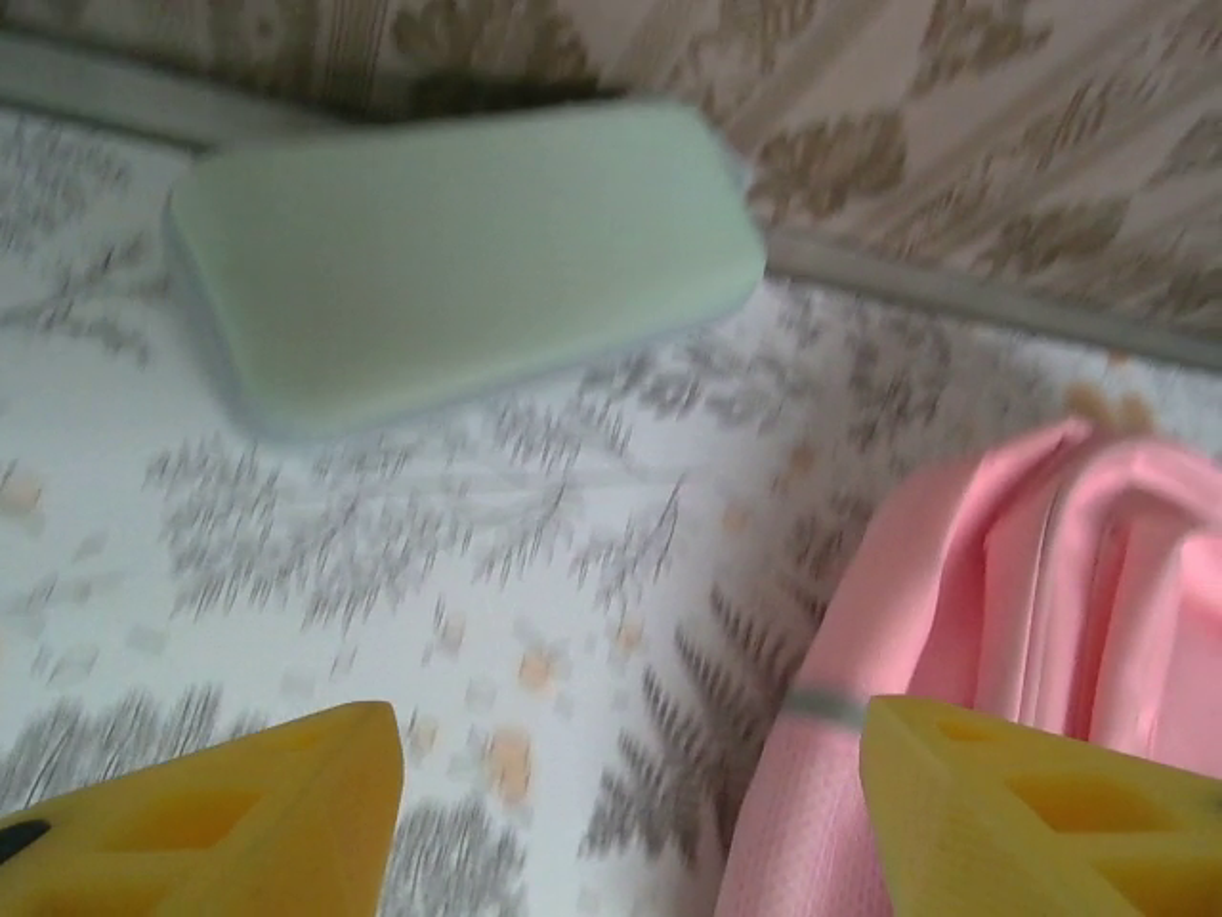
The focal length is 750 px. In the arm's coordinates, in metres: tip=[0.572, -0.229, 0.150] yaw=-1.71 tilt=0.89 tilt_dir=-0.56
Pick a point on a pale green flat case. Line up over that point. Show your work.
Pale green flat case: pixel (468, 249)
Going straight down, the gripper lands at: (419, 728)
Offset right in the picture: about -0.006 m (measured in the arm's xy plane; from this camera angle, the point appears right of the landing spot)
Offset up in the picture: about 0.121 m
Picture right, in the arm's axes = (cos(yaw), sin(yaw)) = (cos(-1.71), sin(-1.71)) = (-0.139, -0.990)
Picture up, in the arm's axes = (-sin(yaw), cos(yaw)) = (0.990, -0.139)
Move = offset right * picture right + offset up * picture up = -0.006 * (-0.139, -0.990) + 0.121 * (0.990, -0.139) = (0.121, -0.011) m
New position = tip + move = (0.572, -0.229) + (0.121, -0.011) = (0.693, -0.240) m
Distance to move = sqrt(0.121^2 + (-0.011)^2) = 0.121 m
Lined up before the move (within 0.02 m)? 0.121 >= 0.02, so no
